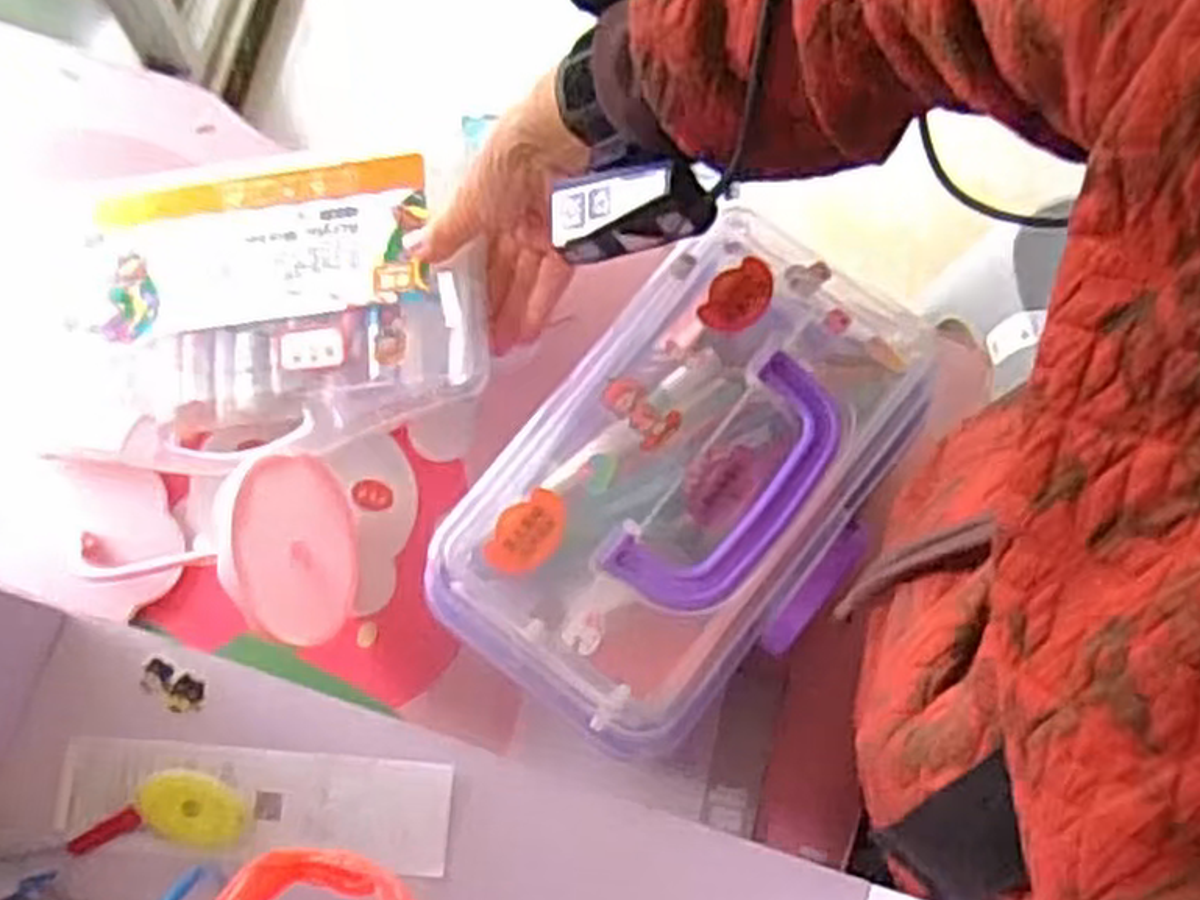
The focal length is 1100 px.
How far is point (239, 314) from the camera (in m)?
0.579
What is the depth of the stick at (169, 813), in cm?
47.2
